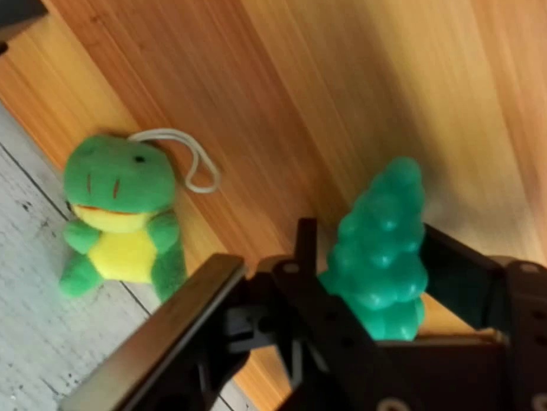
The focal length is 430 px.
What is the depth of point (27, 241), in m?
0.169
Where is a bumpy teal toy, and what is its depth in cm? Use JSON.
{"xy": [386, 269], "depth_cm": 13.1}
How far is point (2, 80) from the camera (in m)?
0.166
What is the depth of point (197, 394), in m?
0.085
